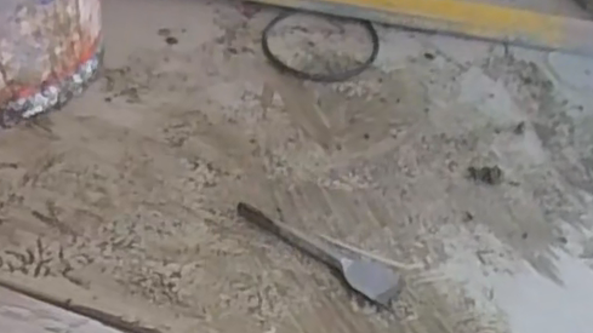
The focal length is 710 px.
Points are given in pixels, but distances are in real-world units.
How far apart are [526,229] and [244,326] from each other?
0.299m

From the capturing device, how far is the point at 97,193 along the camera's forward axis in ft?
2.271

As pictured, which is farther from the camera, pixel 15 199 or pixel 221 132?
pixel 221 132

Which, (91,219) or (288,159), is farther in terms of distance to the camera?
(288,159)

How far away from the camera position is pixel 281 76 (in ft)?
2.737

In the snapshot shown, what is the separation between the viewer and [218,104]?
2.603 ft

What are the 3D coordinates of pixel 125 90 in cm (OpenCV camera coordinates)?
(-19.1, -8.5, 79.2)

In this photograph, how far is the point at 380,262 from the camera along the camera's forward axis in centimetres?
66.3

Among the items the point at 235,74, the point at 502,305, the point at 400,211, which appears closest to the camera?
the point at 502,305

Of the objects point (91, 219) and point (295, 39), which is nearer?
point (91, 219)

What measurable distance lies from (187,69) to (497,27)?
0.397 meters

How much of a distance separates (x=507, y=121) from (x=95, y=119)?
45.8cm

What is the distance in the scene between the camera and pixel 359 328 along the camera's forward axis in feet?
2.014

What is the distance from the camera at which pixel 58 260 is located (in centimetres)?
63.4

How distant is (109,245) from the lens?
0.649 metres

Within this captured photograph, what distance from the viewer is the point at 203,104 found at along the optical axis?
0.790 m

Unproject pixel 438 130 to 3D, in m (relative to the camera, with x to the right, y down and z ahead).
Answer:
(0.157, -0.040, 0.789)

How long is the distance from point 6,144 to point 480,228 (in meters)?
0.483

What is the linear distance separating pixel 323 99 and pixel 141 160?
0.217 meters

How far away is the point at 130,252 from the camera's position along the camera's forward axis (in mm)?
647

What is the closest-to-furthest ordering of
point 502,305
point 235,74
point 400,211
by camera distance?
point 502,305 < point 400,211 < point 235,74

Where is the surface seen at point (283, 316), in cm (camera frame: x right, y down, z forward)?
(-1.2, 13.0, 61.7)

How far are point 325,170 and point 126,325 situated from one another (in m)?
0.260
